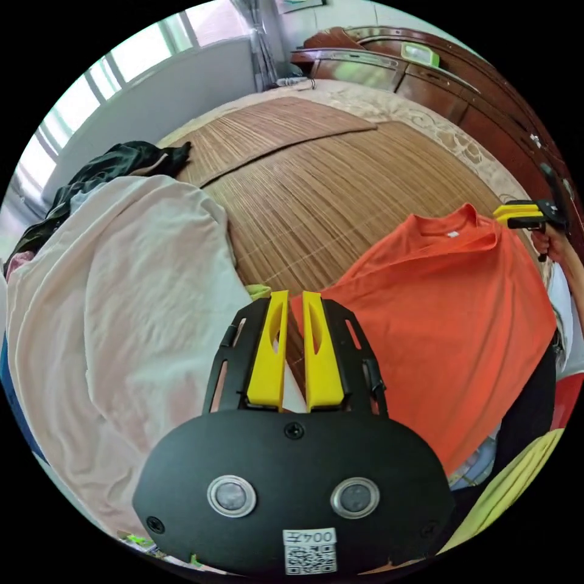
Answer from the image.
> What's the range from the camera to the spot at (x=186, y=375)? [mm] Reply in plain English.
Seen from the camera, the spot at (x=186, y=375) lies at a depth of 134 mm.
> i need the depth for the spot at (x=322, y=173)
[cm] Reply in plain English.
Seen from the camera, the spot at (x=322, y=173) lies at a depth of 29.5 cm.
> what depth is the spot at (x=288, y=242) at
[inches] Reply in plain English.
The distance between the lens and the spot at (x=288, y=242) is 10.1 in.
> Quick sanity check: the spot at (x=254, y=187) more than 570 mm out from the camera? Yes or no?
No.
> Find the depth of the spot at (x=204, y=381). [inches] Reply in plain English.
Along the camera's viewing axis, the spot at (x=204, y=381) is 5.5 in out.
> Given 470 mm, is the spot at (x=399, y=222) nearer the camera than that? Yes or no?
Yes.
